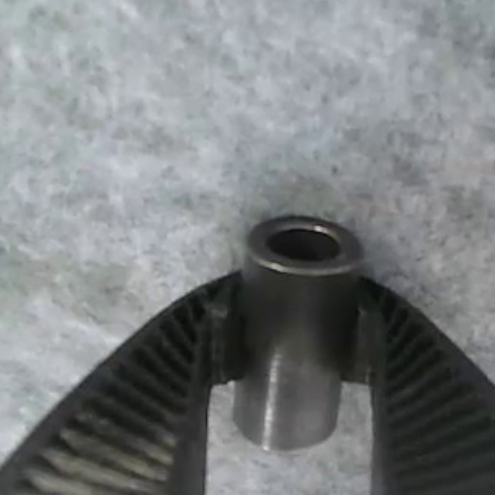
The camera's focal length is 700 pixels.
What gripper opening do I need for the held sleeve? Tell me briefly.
I'd say 0.019 m.
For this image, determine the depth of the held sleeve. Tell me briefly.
Roughly 0.105 m from the viewpoint.
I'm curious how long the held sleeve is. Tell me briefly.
close to 0.038 m
